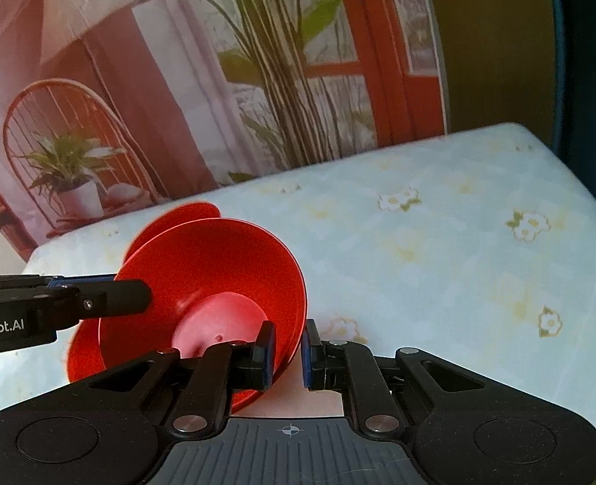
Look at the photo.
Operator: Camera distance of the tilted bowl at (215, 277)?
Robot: ~192 millimeters
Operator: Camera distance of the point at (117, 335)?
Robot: ~149 millimeters
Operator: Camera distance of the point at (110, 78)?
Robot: ~427 millimeters
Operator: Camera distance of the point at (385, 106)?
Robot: ~429 millimeters
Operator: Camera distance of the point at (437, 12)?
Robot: ~321 millimeters
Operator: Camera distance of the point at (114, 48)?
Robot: ~389 millimeters
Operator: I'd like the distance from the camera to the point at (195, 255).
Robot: ~185 millimeters
